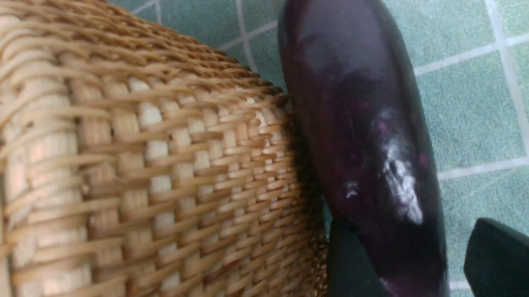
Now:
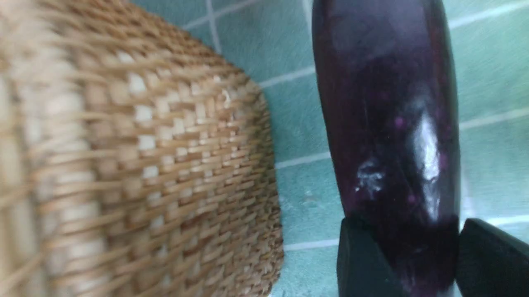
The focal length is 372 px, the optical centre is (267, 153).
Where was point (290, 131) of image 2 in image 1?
hidden
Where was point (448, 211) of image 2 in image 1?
moved
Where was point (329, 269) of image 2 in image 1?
out of view
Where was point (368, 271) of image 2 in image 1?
on the gripper
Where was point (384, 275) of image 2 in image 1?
on the gripper
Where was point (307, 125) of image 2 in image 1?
hidden
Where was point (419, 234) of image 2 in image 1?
moved
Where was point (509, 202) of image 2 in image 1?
out of view
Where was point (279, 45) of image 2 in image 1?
hidden
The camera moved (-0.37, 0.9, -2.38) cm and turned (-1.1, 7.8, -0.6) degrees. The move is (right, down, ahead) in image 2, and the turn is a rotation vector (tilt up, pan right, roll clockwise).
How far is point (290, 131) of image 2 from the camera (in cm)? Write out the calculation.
In image 1: hidden, so can't triangulate
Estimated depth: about 18.1 cm
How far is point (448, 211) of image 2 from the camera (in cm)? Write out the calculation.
In image 1: it moved, so can't triangulate
Estimated depth: about 10.1 cm
